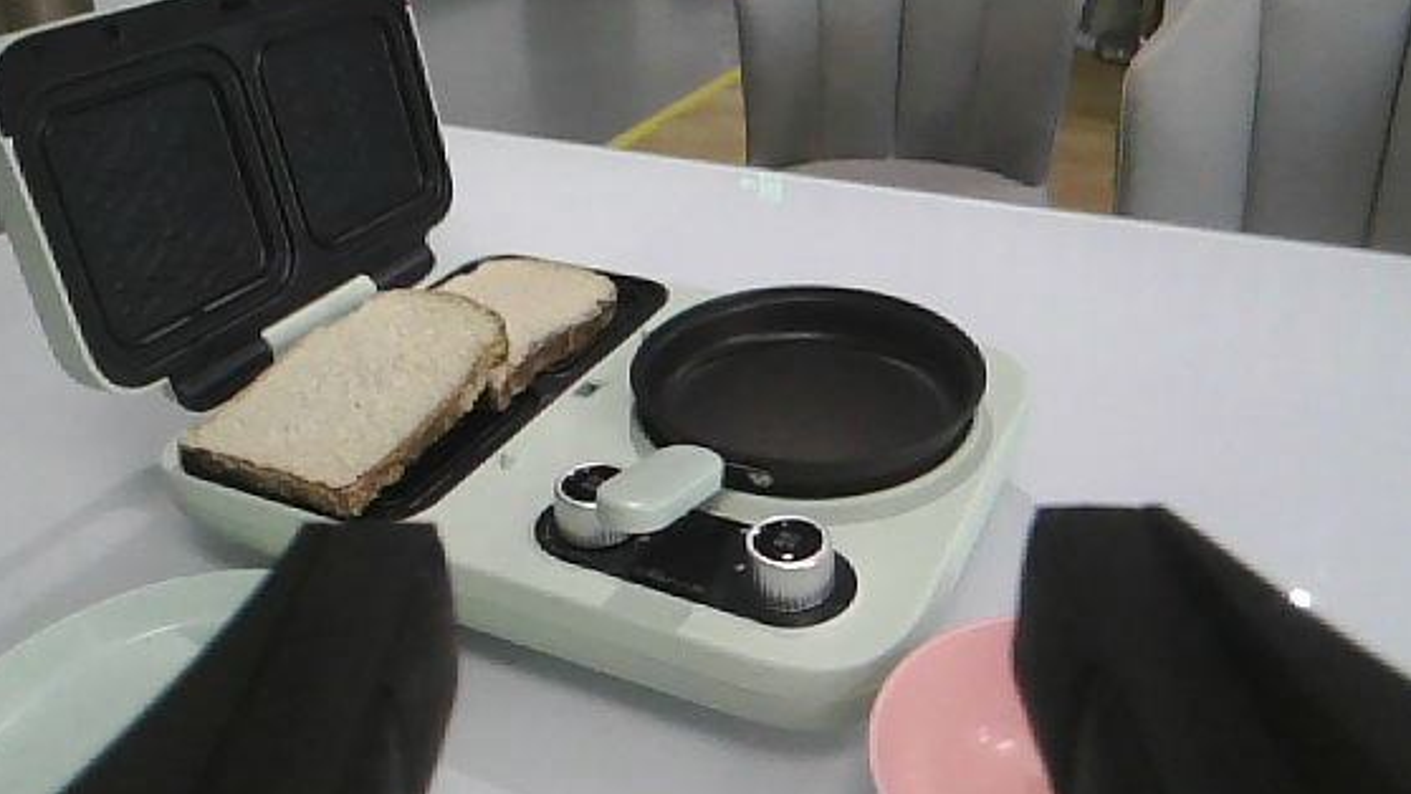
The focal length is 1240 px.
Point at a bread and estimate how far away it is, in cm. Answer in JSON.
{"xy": [335, 421], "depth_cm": 55.2}
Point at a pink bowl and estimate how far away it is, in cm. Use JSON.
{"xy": [957, 767], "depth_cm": 42.7}
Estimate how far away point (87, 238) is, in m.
0.551
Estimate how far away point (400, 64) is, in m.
0.722
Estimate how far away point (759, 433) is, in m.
0.565
